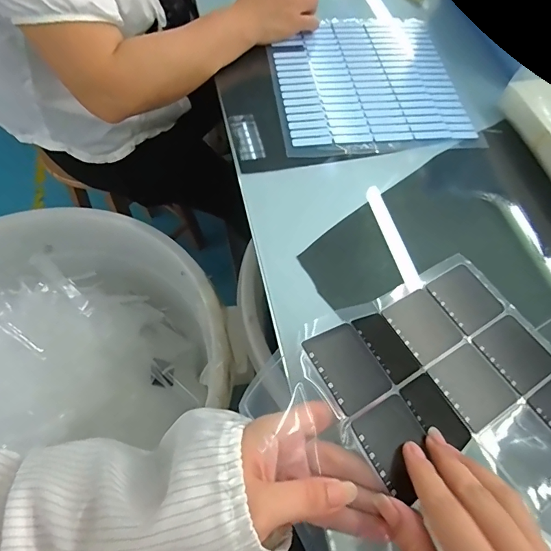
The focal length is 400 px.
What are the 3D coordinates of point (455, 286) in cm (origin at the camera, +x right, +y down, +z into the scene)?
(16.4, 1.0, 36.2)

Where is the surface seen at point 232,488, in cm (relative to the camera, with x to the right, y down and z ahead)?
(-2.2, 11.2, 20.8)

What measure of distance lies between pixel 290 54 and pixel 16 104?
0.44 m

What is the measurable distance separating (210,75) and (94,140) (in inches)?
11.86

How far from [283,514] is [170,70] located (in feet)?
1.53

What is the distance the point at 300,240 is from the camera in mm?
390

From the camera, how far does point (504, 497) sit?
8.37 inches

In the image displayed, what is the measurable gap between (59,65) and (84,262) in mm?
329

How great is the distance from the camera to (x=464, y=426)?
0.30 m

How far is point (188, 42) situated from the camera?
473 mm

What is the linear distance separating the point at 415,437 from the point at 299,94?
41.5 centimetres

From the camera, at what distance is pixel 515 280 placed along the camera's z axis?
0.60m

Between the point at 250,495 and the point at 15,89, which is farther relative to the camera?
the point at 15,89

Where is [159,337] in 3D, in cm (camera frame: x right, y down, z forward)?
(-20.9, 11.2, 71.6)

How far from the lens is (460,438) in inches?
11.39

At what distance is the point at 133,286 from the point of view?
29.05 inches

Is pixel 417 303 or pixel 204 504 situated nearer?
pixel 204 504

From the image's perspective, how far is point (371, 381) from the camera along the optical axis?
10.77 inches

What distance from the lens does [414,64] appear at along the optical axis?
1.794 feet

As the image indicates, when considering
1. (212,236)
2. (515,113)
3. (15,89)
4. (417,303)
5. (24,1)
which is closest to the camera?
(417,303)

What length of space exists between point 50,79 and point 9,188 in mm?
1565

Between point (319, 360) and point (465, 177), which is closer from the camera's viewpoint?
point (319, 360)

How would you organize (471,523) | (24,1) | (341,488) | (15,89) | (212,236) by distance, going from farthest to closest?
(212,236), (15,89), (24,1), (341,488), (471,523)
